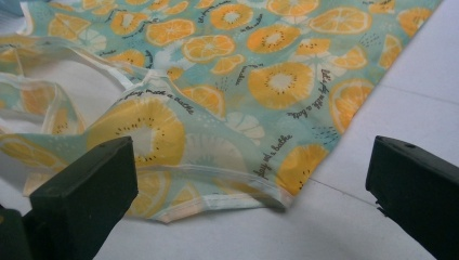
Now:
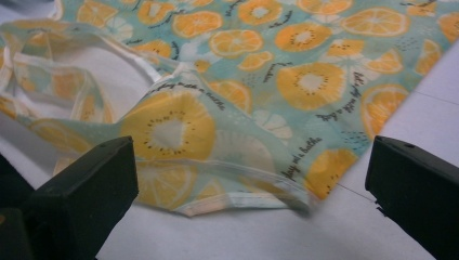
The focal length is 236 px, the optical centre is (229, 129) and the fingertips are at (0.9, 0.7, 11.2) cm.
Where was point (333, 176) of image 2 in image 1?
[305, 171]
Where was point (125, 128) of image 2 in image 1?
[92, 138]
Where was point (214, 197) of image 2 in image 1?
[190, 201]
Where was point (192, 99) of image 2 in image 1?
[160, 105]
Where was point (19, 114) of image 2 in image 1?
out of view
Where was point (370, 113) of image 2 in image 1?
[339, 107]
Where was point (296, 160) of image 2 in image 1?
[266, 158]
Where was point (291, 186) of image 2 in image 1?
[264, 185]
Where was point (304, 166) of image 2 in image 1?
[275, 163]
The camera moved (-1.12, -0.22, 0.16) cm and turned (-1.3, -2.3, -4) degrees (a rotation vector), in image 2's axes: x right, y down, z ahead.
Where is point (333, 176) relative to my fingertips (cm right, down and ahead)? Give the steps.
Match in image 1: (305, 171)
Lens distortion: small
Without the rotation = (305, 171) rotated by (1.3, 2.3, 4) degrees = (312, 172)
Disparity in x = 312 - 333 = -21 px
Pixels from centre = 312 - 229 = 83 px
Depth = (focal length * move right - pixels from centre * move ahead) / disparity = (236 * (-1.12) - 83 * 0.16) / (-21) = (-264.32 - 13.28) / (-21) = -277.6 / (-21) = 13.2 cm
Right of the camera = (x - centre x) * depth / focal length = (333 - 229) * 13.2 / 236 = 5.8 cm
Down from the camera = (y - centre y) * depth / focal length = (176 - 129) * 13.2 / 236 = 2.6 cm
Offset = (right, down, depth) - fingertips = (5.8, 2.6, 13.2) - (0.9, 0.7, 11.2) = (4.9, 1.9, 2.0) cm
Would the fingertips close on that exact spot? no
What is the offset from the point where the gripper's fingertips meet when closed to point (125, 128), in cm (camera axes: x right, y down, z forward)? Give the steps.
Match in image 1: (92, 138)
Lens distortion: small
Without the rotation = (92, 138) rotated by (1.3, 2.3, 4) degrees = (104, 123)
Disparity in x = 104 - 125 = -21 px
Pixels from centre = 104 - 229 = -125 px
Depth = (focal length * move right - pixels from centre * move ahead) / disparity = (236 * (-1.12) - (-125) * 0.16) / (-21) = (-264.32 - (-20)) / (-21) = -244.32 / (-21) = 11.6 cm
Right of the camera = (x - centre x) * depth / focal length = (125 - 229) * 11.6 / 236 = -5.1 cm
Down from the camera = (y - centre y) * depth / focal length = (128 - 129) * 11.6 / 236 = 0.0 cm
Offset = (right, down, depth) - fingertips = (-5.1, 0.0, 11.6) - (0.9, 0.7, 11.2) = (-6.0, -0.7, 0.4) cm
Would the fingertips close on that exact spot? no
